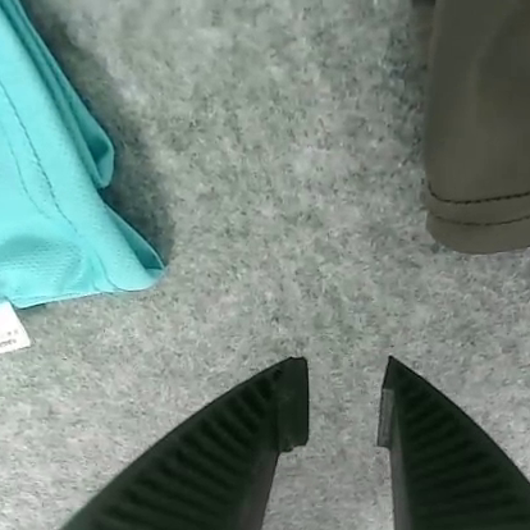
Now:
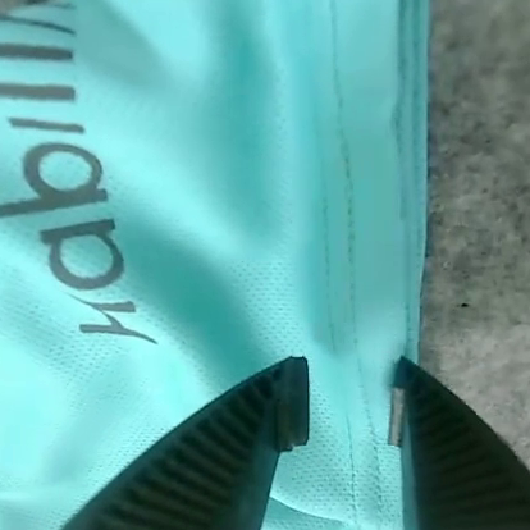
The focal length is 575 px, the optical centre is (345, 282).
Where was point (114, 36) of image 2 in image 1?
out of view
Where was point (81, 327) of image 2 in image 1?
out of view
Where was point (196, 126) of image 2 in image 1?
out of view
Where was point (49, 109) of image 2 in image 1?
out of view
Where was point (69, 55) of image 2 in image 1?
out of view
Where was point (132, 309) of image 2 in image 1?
out of view
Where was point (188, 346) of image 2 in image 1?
out of view
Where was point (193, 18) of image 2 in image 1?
out of view
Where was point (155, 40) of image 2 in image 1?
out of view
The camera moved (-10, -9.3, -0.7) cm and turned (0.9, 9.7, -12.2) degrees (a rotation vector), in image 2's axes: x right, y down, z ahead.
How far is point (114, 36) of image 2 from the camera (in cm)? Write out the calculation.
In image 1: out of view, so can't triangulate
Depth: about 9.6 cm
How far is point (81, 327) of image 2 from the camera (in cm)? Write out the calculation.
In image 1: out of view, so can't triangulate
Depth: about 12.1 cm
